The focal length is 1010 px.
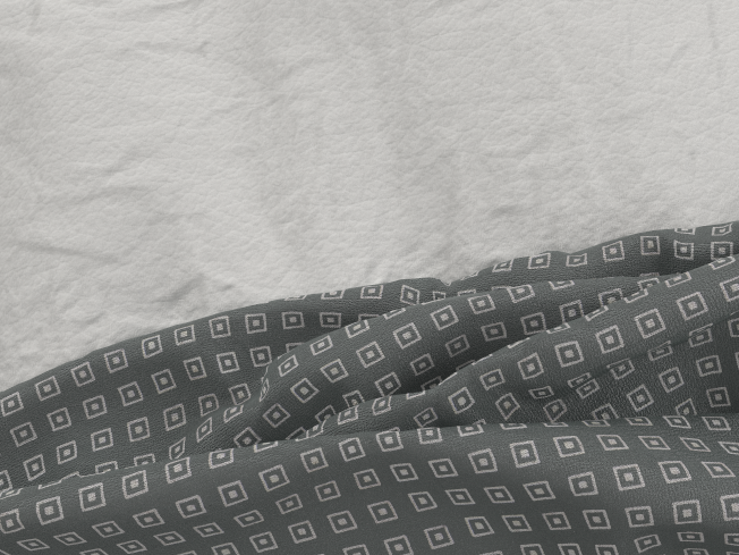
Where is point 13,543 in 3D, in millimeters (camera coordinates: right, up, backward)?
(-184, -137, -542)

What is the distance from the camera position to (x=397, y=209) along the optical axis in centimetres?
63

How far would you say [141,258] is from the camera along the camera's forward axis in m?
0.63

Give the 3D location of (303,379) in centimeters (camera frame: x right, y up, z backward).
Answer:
(-4, -6, -56)

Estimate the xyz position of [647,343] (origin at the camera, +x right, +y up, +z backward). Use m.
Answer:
(0.14, -0.03, -0.51)

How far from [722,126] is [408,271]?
0.69ft

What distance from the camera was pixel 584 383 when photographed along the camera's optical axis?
54 centimetres

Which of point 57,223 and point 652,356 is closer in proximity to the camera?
point 652,356

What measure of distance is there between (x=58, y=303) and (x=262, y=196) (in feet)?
0.46

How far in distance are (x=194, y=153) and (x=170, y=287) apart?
0.09 metres

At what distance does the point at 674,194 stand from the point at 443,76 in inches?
6.3

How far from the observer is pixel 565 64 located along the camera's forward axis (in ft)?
1.99

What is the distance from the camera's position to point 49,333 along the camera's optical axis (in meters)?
0.63

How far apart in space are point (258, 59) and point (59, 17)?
14 centimetres

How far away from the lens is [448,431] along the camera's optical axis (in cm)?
51

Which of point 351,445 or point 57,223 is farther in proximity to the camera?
point 57,223

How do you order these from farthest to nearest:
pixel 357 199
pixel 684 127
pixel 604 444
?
pixel 357 199, pixel 684 127, pixel 604 444

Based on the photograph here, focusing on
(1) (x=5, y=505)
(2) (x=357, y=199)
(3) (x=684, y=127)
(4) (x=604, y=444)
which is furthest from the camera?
(2) (x=357, y=199)

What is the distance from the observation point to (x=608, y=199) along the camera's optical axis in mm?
588

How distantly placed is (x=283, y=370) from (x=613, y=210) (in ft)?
0.70

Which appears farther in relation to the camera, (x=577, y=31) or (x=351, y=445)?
(x=577, y=31)

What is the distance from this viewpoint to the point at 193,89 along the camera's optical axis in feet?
2.17

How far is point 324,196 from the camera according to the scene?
629 mm
